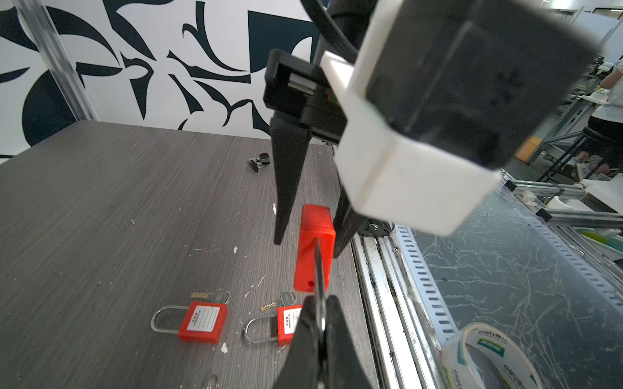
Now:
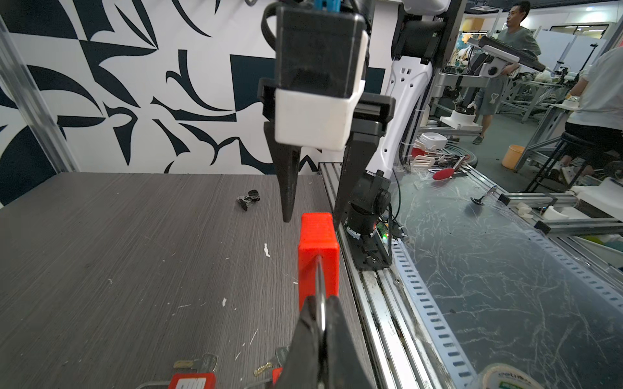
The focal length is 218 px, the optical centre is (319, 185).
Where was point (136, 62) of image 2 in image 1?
[153, 11]
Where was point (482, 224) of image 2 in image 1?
[485, 206]
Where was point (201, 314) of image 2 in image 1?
[214, 258]
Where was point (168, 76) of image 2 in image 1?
[185, 29]
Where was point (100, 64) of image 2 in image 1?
[118, 11]
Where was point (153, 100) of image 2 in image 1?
[169, 54]
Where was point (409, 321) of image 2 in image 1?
[403, 283]
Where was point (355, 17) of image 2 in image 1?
moved
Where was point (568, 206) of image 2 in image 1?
[574, 198]
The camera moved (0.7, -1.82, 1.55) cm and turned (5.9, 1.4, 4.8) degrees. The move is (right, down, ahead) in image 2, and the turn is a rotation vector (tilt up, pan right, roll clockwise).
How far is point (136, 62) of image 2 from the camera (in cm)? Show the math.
In image 1: (153, 11)
Lens distortion: small, but non-square pixels can throw off triangulation
Depth ~ 53.6 cm
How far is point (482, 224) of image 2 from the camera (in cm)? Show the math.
In image 1: (485, 206)
Lens distortion: small
With the camera's turn undone = (485, 206) rotated by (-5.9, -1.4, -4.8) degrees = (481, 215)
Disparity in y = 215 - 224 = -9 px, too small to triangulate
Depth ~ 55.5 cm
